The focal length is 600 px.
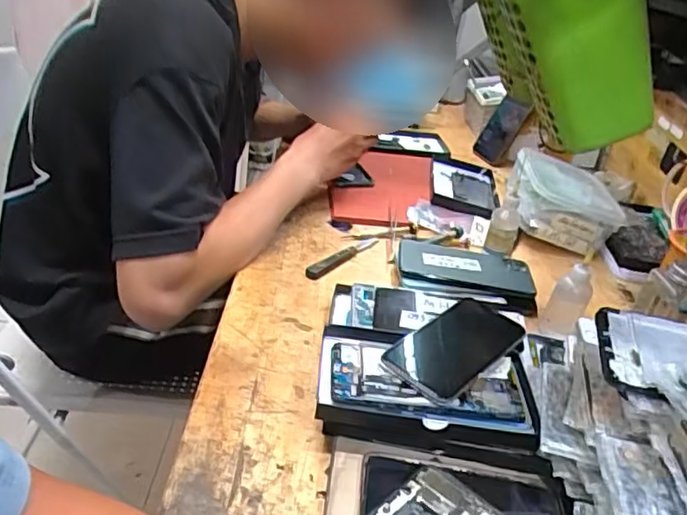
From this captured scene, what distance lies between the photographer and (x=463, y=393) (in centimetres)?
47.9

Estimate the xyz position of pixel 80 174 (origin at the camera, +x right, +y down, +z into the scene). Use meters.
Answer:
(-0.284, -0.090, 0.653)

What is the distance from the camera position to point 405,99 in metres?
1.211

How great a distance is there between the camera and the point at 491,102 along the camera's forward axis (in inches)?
43.36

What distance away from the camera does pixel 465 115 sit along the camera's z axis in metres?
1.169

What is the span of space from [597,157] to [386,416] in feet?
2.416

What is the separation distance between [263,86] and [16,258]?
1.381ft

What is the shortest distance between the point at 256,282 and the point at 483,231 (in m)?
0.326

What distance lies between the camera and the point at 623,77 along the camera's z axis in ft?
1.147

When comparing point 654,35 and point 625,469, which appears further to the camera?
point 654,35

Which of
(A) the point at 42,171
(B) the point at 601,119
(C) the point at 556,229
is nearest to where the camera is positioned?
(B) the point at 601,119

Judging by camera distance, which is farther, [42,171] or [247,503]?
[42,171]

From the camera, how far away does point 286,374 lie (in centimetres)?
52.7

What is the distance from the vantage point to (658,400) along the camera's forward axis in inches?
14.90

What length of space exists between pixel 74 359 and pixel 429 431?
0.548 meters

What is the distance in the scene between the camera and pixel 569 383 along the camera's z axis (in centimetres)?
48.0

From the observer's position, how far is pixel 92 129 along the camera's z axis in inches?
24.31

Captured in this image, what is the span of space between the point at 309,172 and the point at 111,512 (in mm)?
470

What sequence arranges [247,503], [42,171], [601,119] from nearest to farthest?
[601,119] → [247,503] → [42,171]

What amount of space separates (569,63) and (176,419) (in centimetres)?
70.6

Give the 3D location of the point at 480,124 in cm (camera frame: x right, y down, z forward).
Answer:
(26.4, -25.8, 116.9)

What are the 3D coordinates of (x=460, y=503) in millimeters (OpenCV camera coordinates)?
(76, 160, 394)

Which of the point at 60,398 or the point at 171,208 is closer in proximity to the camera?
the point at 171,208
